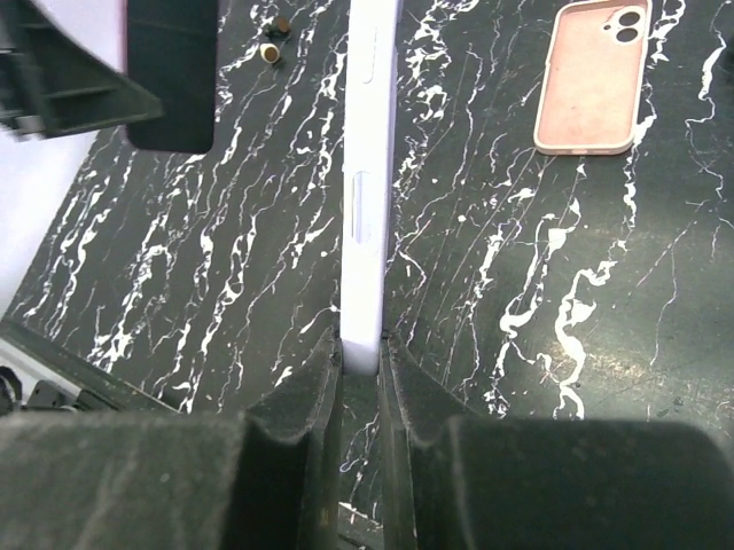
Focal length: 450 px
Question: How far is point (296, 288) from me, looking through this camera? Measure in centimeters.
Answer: 43.9 cm.

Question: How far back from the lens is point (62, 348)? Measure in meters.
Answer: 0.557 m.

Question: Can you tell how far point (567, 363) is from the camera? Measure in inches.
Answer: 12.7 in.

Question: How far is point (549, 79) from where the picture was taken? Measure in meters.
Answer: 0.396 m.

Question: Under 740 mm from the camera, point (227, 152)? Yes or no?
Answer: Yes.

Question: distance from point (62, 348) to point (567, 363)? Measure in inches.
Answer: 22.7 in.

